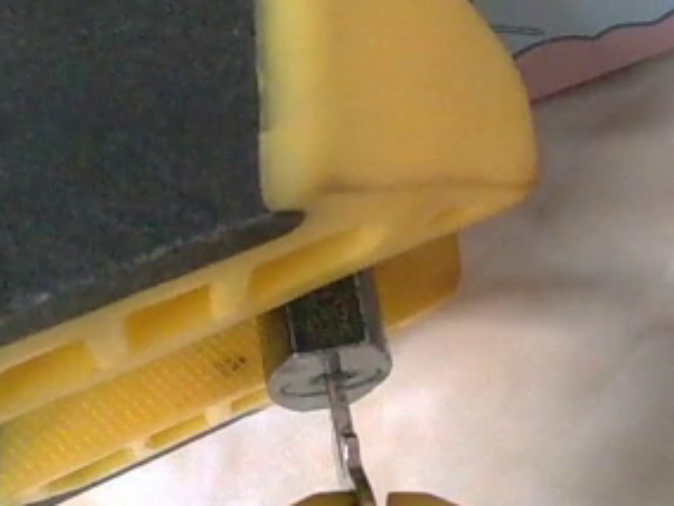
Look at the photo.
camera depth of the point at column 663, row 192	0.12 meters.
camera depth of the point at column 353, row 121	0.07 meters.
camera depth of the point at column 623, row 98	0.13 meters.
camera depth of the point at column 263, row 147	0.07 meters.
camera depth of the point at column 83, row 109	0.07 meters.
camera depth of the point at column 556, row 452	0.12 meters.
